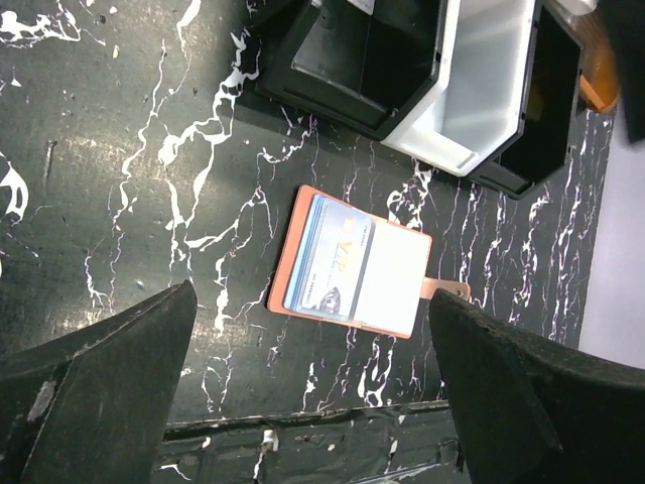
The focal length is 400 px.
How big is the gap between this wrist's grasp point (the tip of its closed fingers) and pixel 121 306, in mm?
158

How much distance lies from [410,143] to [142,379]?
299 millimetres

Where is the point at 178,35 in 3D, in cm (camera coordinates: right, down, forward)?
(-9.0, -13.7, 25.7)

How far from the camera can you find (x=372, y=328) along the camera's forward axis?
1.186 feet

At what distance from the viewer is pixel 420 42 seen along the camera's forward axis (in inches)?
11.93

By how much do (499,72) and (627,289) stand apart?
1.775 ft

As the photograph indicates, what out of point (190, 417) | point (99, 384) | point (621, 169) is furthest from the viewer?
point (621, 169)

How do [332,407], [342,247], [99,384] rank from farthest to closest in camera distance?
[332,407], [342,247], [99,384]

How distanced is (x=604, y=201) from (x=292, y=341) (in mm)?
711

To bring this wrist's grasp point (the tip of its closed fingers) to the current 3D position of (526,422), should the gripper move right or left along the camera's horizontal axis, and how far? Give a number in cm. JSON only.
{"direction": "right", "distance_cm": 4.5}

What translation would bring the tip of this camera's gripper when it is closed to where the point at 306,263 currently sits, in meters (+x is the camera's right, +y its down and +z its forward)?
(-0.005, -0.004, 0.167)

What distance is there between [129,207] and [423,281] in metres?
0.274

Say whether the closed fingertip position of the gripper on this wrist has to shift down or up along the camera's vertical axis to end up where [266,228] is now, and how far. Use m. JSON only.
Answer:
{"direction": "up", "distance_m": 0.032}

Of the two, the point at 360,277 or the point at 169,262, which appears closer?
the point at 169,262

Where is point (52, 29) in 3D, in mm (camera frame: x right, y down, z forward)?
(-146, -120, 217)

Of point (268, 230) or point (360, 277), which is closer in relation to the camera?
point (268, 230)

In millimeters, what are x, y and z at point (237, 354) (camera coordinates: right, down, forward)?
(-59, 83, 300)

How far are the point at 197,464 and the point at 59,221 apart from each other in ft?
0.644

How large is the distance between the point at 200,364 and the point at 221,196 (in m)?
0.122

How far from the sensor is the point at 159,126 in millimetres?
254

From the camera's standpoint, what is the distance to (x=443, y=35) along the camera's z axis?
295 mm

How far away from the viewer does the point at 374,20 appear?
0.348 metres

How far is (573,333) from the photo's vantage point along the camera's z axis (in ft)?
2.232

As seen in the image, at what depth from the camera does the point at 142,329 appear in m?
0.105

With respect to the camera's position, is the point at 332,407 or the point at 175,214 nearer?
the point at 175,214

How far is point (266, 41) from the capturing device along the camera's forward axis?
291 millimetres

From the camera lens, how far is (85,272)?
0.773ft
